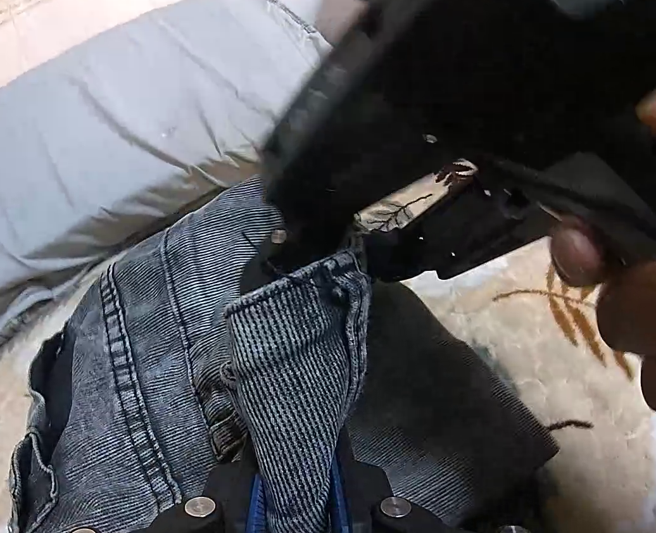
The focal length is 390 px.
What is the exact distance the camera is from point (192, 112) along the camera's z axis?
17.66 inches

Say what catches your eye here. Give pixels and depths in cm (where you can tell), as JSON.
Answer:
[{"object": "grey pillow", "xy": [114, 128], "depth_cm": 41.7}, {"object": "jeans", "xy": [139, 356]}]

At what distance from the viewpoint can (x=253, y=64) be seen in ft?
1.632

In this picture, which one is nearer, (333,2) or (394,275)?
(394,275)

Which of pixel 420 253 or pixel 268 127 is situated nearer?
pixel 420 253

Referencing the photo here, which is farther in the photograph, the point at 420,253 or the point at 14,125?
the point at 14,125

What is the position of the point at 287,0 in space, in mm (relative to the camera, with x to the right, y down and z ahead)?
(-78, -638, 774)

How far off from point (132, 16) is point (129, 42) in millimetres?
304

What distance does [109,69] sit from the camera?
0.438m

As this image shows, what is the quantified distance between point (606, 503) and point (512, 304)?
14.8 cm

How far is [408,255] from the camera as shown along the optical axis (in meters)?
0.161

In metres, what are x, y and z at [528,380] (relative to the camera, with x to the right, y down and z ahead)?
(0.117, 0.060, 0.198)

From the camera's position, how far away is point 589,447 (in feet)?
0.504

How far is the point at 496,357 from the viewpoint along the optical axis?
21.7cm

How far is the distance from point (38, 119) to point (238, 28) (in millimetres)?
319

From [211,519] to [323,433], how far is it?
0.128ft

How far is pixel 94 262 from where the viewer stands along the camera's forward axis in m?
0.422

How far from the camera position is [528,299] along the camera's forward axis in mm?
250
